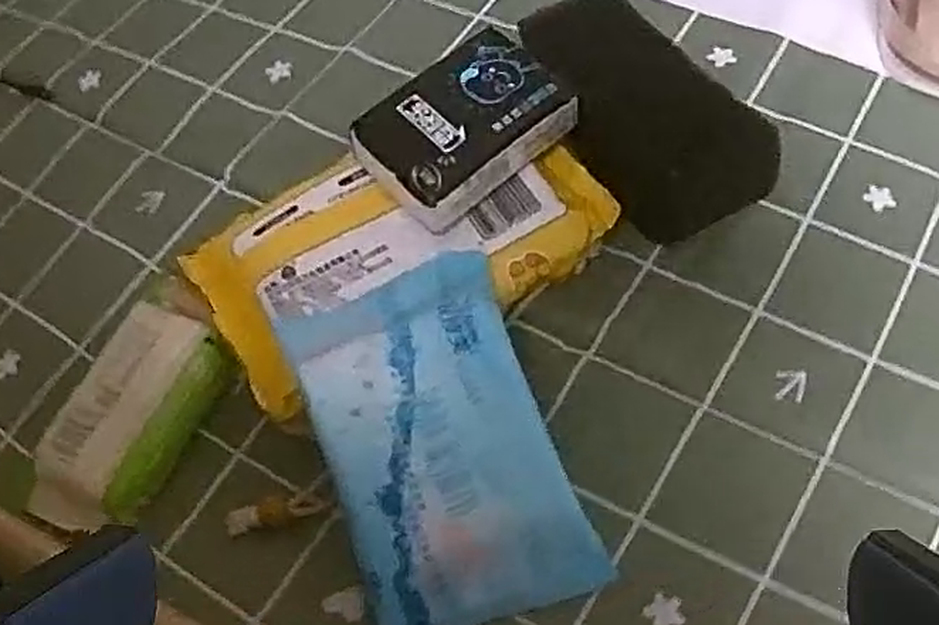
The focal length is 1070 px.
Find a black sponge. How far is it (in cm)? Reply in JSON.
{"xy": [650, 114], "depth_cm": 38.9}
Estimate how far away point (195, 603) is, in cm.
36.5
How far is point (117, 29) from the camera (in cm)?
55.9
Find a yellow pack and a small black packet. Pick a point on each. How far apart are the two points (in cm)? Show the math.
Yellow pack: at (366, 262), depth ≈ 39.5 cm
Small black packet: at (465, 128), depth ≈ 38.6 cm
Difference in the image plane ≈ 6.1 cm
Depth difference = 39.5 − 38.6 = 0.9 cm
Straight-line distance = √(difference in the image plane² + depth difference²) = √(6.1² + 0.9²) = 6.2 cm
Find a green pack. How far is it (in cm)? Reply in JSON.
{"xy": [139, 418], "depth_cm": 38.6}
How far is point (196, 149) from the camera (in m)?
0.493
